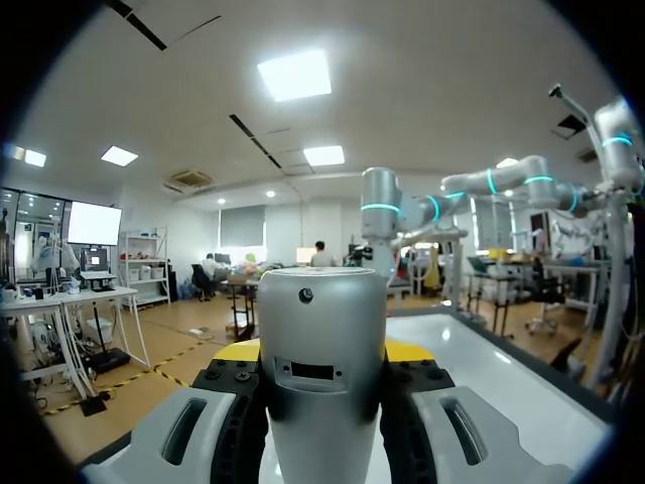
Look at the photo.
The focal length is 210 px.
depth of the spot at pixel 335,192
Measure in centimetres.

484.6 cm

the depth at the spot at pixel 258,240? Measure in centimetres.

506.8 cm

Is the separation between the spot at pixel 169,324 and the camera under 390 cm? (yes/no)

Yes

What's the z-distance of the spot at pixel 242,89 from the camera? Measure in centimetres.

157.2 cm

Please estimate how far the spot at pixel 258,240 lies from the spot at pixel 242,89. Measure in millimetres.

3857 mm

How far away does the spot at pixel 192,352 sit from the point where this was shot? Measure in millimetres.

1745 mm

